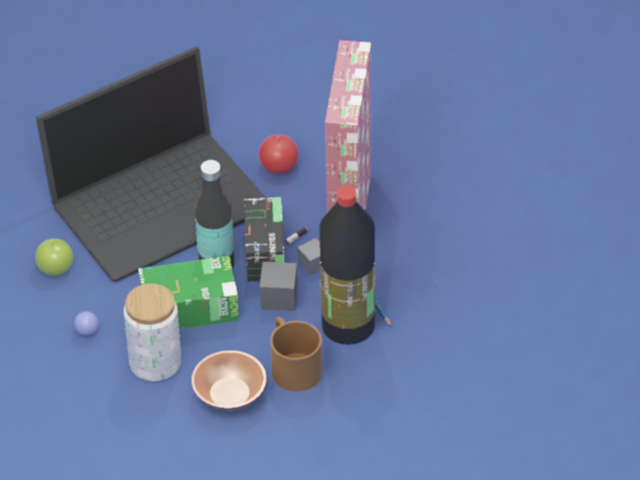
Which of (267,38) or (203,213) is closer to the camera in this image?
(203,213)

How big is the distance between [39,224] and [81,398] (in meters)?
0.40

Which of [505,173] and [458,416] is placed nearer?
[458,416]

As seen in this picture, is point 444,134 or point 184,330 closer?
point 184,330

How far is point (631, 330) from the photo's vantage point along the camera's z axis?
4369 mm

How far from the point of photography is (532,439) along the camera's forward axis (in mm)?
4217

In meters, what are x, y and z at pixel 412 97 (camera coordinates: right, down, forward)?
(0.164, -0.253, 4.752)

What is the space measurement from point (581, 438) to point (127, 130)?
960mm

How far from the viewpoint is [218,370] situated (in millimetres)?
4307

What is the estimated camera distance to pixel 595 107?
15.509 feet

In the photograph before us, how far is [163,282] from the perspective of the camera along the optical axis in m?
4.37

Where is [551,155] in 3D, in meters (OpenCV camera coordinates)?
(0.402, -0.147, 4.647)

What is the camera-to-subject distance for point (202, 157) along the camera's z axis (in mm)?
4640

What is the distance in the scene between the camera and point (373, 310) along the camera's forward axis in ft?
14.23

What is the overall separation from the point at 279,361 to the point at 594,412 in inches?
19.98

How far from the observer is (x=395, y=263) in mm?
4479

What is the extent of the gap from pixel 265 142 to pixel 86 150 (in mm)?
309
